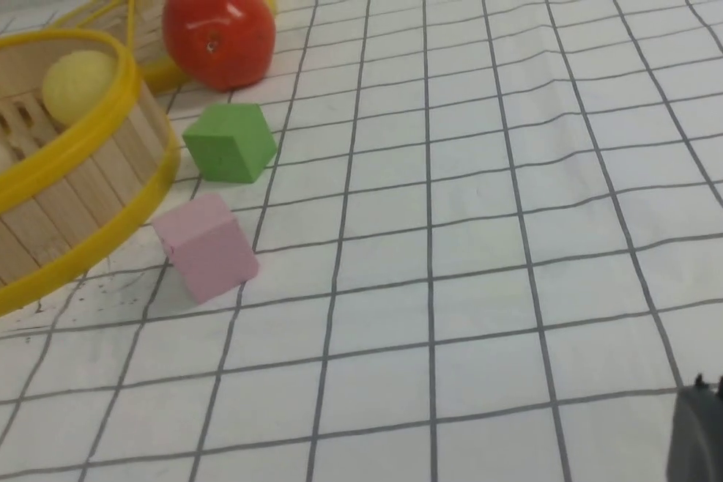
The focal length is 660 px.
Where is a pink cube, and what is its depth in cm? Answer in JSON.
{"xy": [206, 244], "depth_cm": 32.2}
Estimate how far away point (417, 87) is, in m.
0.463
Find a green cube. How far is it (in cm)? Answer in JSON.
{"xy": [228, 138], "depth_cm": 38.9}
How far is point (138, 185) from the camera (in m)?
0.395
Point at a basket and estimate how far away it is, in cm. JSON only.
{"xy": [59, 209], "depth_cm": 35.4}
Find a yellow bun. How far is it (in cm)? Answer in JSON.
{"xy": [78, 78], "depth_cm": 41.8}
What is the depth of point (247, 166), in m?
0.402
